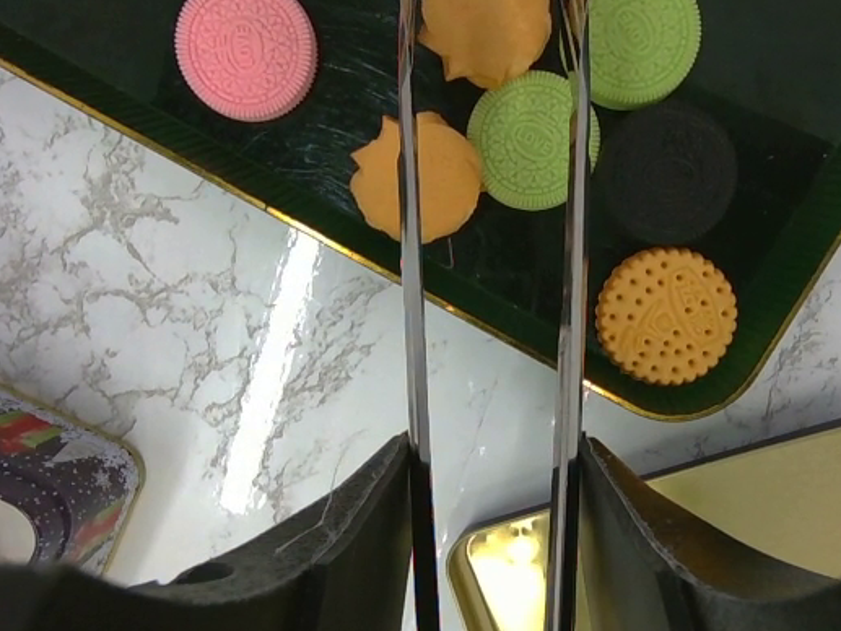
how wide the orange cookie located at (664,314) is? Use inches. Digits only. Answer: 1.8
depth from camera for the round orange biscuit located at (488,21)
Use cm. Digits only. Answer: 19.4
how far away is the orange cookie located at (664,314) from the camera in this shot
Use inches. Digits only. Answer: 8.5
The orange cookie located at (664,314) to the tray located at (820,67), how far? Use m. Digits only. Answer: 0.099
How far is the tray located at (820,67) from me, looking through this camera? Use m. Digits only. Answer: 0.214
